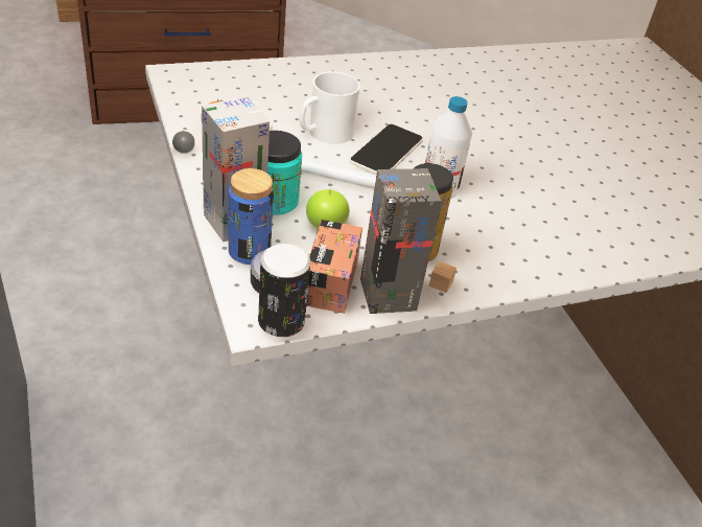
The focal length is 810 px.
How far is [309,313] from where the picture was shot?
1.180m

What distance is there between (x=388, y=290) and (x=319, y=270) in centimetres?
10.4

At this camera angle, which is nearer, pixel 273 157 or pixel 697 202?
pixel 273 157

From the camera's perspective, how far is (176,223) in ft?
8.786

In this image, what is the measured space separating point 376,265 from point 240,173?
9.43 inches

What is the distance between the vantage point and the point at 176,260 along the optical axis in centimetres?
254.5

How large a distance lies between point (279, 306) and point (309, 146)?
19.16 inches

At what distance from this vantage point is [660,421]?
2.186 metres

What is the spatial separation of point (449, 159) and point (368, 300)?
31.6 centimetres

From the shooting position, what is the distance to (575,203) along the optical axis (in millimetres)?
1456

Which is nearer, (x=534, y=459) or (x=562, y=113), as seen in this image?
(x=562, y=113)

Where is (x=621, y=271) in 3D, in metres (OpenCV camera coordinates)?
(0.444, 0.013, 1.326)

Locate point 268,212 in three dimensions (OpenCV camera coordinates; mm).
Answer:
(-119, -74, 1189)

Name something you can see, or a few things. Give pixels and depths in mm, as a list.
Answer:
- jar (250, 213): 1171 mm
- mug (332, 109): 1464 mm
- ball (183, 141): 1413 mm
- bottle (451, 140): 1339 mm

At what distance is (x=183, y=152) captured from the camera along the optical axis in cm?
142.6

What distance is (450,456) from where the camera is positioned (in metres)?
2.103

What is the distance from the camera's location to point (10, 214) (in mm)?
2623

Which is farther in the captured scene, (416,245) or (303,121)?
(303,121)
